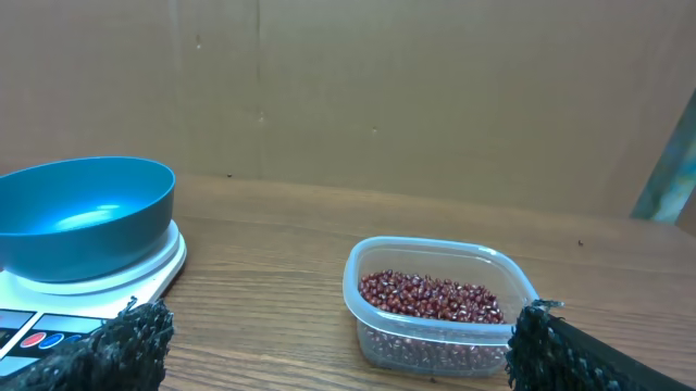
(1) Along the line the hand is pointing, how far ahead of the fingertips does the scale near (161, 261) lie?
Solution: Still 22.0 centimetres.
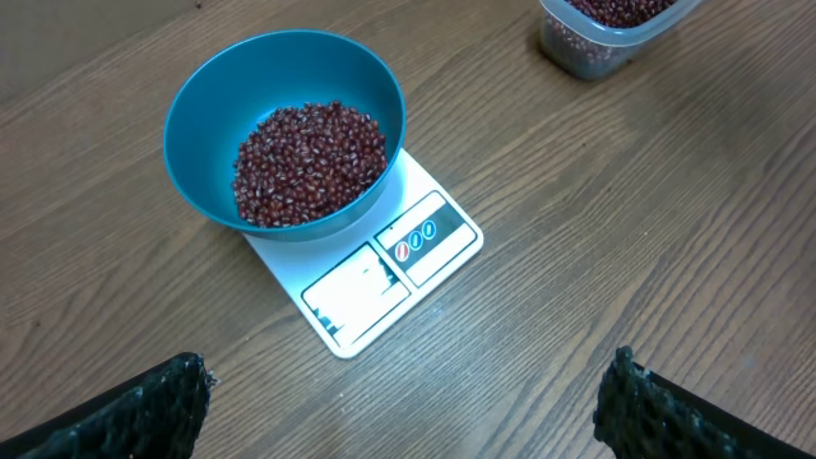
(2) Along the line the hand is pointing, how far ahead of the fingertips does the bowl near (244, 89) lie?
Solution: Still 28.0 centimetres.
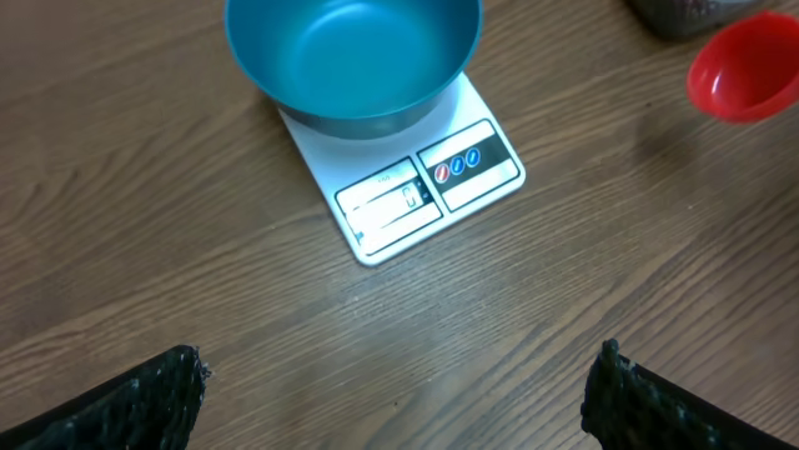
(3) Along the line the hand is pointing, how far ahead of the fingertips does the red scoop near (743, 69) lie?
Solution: Still 21.6 centimetres.
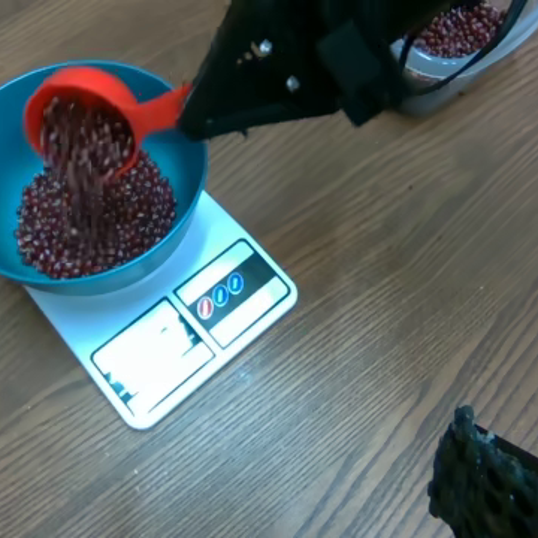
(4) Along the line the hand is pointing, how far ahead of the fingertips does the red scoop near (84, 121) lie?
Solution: Still 20.3 centimetres.
